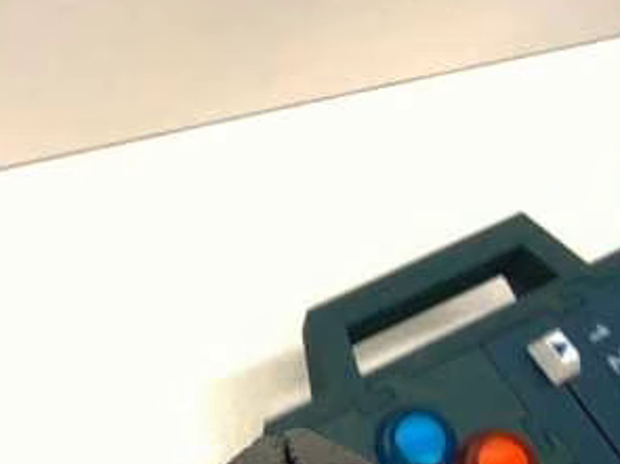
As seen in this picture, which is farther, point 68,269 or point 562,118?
point 562,118

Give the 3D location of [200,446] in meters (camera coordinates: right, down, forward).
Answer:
(-0.054, 0.106, 0.438)

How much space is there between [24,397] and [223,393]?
0.100 metres

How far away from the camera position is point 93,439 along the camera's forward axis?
432mm

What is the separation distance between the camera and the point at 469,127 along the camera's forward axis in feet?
1.843

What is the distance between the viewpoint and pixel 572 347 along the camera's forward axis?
0.376 meters

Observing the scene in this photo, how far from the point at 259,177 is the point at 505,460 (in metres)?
0.234

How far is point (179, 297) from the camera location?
0.479 meters

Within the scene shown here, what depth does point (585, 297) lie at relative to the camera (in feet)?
1.327

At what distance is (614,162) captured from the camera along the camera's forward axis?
1.840 ft

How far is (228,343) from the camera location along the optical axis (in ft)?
1.538

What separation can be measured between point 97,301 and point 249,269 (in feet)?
0.271

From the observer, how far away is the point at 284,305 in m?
0.484

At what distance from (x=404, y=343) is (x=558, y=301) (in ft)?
0.330

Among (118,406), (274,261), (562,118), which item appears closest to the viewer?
(118,406)

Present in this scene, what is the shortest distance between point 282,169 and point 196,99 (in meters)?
0.063

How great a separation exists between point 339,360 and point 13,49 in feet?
0.722

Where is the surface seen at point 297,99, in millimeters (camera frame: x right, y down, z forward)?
(-9, -77, 545)

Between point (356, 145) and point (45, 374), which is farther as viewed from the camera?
point (356, 145)

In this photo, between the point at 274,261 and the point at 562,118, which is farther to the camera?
the point at 562,118

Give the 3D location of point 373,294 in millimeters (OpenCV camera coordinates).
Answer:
(27, 28, 405)

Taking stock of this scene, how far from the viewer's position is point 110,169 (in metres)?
0.516

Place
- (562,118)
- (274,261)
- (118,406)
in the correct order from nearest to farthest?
1. (118,406)
2. (274,261)
3. (562,118)
